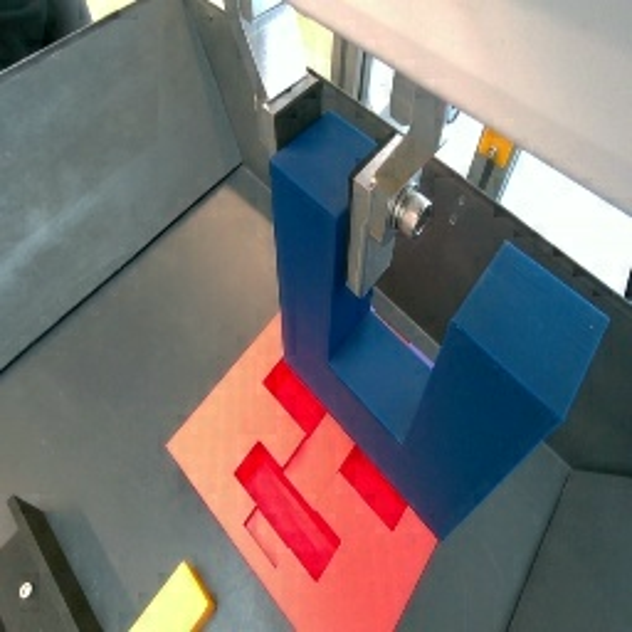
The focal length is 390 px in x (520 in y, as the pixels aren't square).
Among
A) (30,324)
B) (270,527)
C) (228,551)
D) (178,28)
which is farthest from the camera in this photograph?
(178,28)

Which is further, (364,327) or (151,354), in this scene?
(151,354)

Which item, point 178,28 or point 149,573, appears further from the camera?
point 178,28

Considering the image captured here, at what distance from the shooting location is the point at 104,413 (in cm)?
43.5

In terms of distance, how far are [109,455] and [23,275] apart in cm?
20.3

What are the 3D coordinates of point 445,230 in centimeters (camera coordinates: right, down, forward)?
(14.2, -6.6, 39.9)

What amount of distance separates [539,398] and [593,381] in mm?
328

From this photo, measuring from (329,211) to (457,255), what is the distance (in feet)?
1.05

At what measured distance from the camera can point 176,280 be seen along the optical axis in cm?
51.4

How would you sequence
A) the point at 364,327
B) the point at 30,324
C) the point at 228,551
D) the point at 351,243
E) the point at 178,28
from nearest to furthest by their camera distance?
the point at 351,243
the point at 364,327
the point at 228,551
the point at 30,324
the point at 178,28

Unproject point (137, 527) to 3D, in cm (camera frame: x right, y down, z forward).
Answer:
(-17.4, 16.0, 38.6)

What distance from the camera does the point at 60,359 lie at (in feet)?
1.52

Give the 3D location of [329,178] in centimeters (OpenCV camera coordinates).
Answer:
(0.7, -3.4, 12.9)

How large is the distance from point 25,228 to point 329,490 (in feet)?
1.40

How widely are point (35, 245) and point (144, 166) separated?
15.3 centimetres

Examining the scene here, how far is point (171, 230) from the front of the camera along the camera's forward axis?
0.55 m

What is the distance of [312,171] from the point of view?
5.15 inches

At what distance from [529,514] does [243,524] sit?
0.963 feet

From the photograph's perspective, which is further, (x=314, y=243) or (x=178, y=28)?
(x=178, y=28)

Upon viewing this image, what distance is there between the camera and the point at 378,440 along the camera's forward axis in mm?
174

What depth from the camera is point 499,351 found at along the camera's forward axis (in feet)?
0.33

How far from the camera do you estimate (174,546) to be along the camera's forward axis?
379mm

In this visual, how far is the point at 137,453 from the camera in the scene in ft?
1.37
